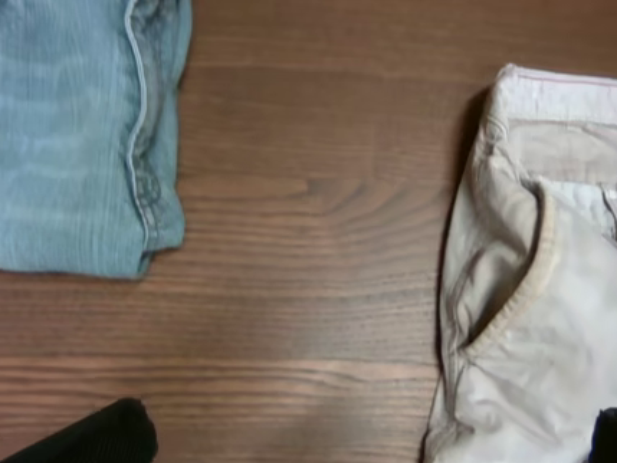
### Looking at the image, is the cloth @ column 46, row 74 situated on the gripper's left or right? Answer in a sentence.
Relative to the end effector, the cloth @ column 46, row 74 falls on the left.

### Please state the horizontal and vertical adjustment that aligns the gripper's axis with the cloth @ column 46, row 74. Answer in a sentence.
In the end effector's frame, pointing the fingers straight at the cloth @ column 46, row 74 calls for a shift of 187 mm left and 51 mm up.

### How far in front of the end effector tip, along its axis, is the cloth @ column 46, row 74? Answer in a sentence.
Only counting the approach direction, the cloth @ column 46, row 74 is forward of the fingertip plane by 214 mm.

